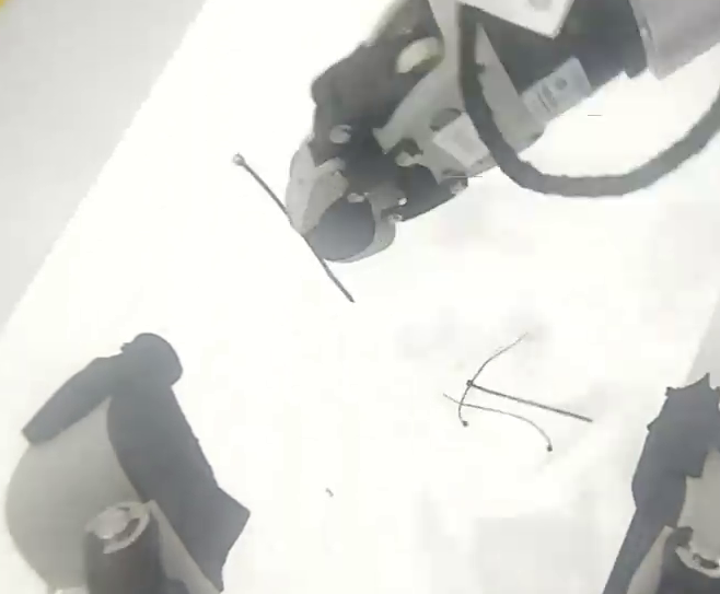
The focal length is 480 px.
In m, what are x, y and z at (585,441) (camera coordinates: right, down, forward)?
(0.168, 0.108, 0.329)

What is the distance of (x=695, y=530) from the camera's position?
2.94 inches

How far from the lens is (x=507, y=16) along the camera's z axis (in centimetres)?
15.7

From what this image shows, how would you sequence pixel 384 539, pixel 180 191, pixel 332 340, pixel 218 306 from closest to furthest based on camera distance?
pixel 384 539 < pixel 332 340 < pixel 218 306 < pixel 180 191

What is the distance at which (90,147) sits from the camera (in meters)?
1.613

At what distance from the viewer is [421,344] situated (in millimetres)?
398

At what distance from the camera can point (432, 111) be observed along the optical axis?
17.5cm

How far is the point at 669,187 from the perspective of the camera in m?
0.385

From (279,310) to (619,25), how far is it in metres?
0.347

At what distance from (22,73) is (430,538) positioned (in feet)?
6.554

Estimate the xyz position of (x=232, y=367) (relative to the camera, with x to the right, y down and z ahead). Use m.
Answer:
(-0.109, 0.066, 0.442)

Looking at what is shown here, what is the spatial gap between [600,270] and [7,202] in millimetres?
1748

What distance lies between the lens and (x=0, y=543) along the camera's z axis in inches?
17.46

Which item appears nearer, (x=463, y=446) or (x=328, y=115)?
(x=328, y=115)

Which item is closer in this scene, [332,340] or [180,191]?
[332,340]

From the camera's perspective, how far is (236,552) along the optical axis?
376 millimetres

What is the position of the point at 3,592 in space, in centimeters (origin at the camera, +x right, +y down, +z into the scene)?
(-30.1, 25.7, 42.3)

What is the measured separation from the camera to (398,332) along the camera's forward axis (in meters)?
0.408

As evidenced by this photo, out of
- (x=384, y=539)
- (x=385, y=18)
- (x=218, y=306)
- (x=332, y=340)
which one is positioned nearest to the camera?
(x=385, y=18)

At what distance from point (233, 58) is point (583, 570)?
58.4 cm

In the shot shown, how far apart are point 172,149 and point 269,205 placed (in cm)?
13.5

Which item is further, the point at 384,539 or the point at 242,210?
the point at 242,210

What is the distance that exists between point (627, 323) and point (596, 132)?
0.173 m
